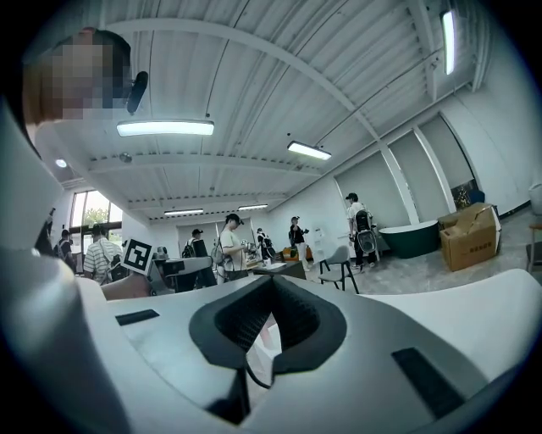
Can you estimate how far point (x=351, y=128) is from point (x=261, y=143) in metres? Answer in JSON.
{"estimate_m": 1.99}
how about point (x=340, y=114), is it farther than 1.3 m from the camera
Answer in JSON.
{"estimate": true}
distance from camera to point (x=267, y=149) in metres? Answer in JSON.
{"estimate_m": 2.49}
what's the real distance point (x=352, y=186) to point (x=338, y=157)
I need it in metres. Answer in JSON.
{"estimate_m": 0.95}
